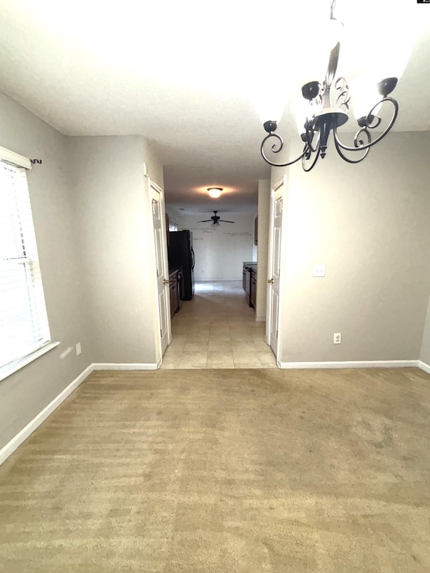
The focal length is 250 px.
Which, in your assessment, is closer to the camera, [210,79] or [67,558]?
[67,558]

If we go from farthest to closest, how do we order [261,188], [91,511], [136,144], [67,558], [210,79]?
[261,188], [136,144], [210,79], [91,511], [67,558]

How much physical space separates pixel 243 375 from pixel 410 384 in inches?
68.9

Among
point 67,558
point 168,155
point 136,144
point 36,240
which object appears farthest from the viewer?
point 168,155

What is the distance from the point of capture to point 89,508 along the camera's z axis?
1.41 meters

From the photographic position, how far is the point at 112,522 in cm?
133

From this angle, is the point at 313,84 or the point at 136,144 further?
the point at 136,144

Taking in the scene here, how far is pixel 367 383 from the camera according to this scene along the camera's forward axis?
266 cm

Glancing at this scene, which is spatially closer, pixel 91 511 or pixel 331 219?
pixel 91 511

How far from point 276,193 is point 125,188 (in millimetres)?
1819

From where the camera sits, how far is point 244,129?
7.98 ft

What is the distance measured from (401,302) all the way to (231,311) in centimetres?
328

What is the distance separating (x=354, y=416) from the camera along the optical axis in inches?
85.3

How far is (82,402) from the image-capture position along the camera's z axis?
2.41 m

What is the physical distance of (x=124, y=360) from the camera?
9.81 ft

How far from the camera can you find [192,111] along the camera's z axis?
2129 millimetres

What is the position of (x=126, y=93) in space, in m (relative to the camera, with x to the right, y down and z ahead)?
(-0.65, -1.41, 1.89)

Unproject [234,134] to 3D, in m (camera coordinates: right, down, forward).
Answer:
(0.19, -1.51, 2.56)

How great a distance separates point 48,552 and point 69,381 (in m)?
1.53

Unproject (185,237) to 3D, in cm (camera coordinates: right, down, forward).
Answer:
(-79, -132, 689)

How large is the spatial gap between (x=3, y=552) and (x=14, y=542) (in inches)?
1.9

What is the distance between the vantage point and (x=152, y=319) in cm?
291

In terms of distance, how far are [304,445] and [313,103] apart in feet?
7.34
